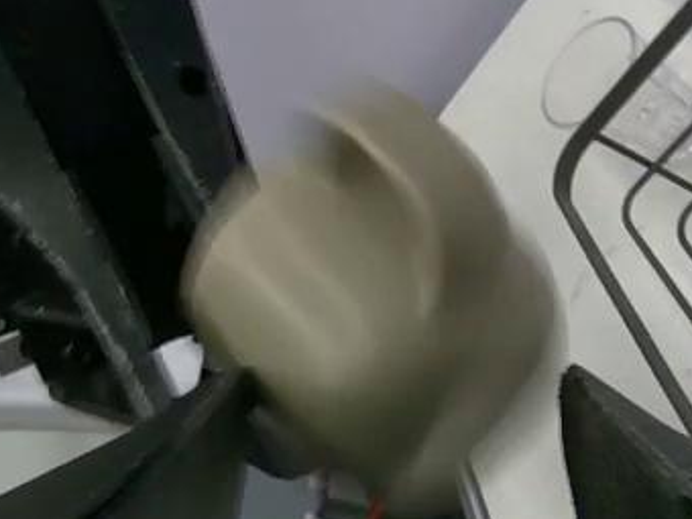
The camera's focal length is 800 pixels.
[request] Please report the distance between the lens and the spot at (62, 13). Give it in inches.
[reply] 7.0 in
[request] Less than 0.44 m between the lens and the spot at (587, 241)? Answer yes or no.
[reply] yes
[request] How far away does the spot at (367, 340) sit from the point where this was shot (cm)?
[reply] 12.5 cm
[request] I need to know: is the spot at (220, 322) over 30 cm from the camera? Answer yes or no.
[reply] no
